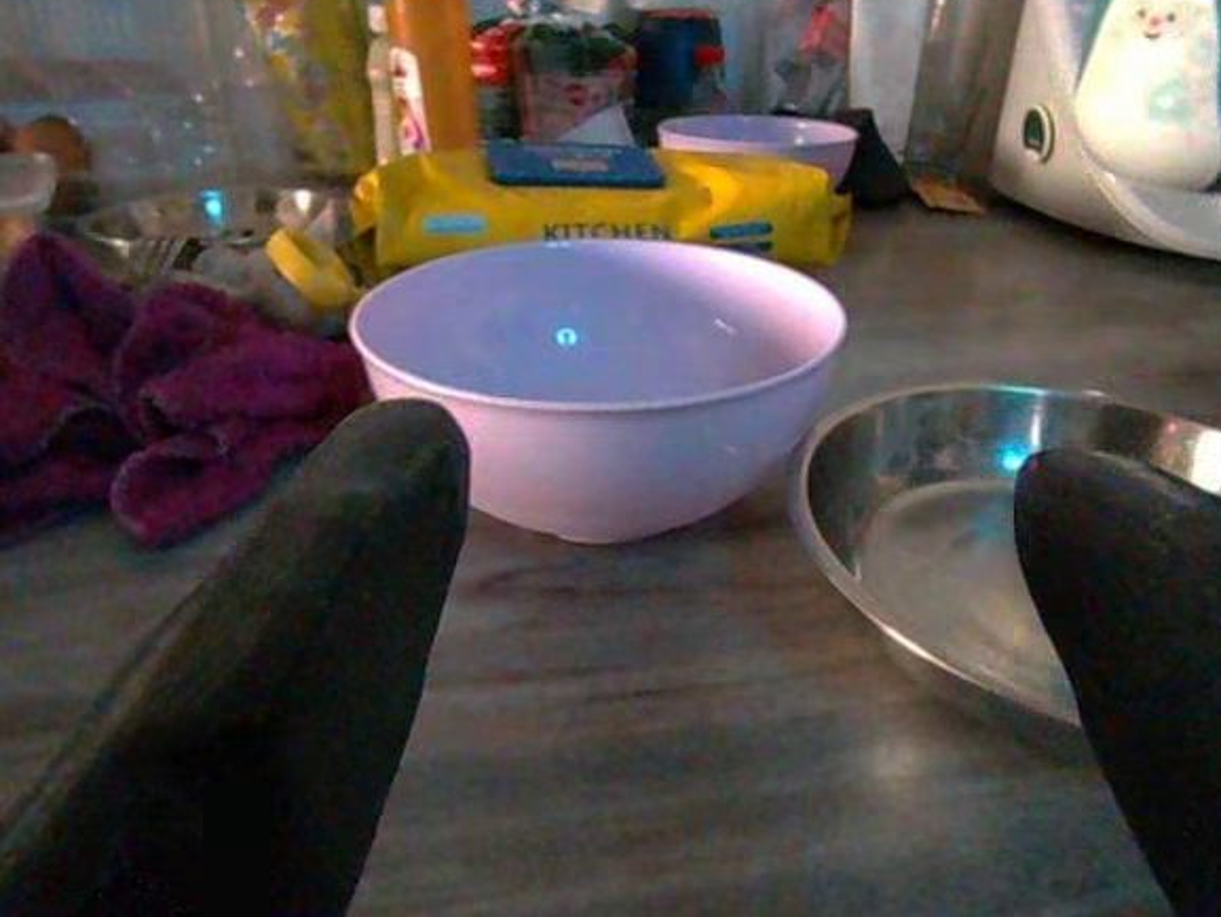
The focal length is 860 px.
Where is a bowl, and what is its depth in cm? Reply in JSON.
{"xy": [596, 375], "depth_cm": 29.5}
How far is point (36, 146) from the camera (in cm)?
57.1
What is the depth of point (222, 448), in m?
0.264
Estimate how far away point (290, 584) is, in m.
0.063
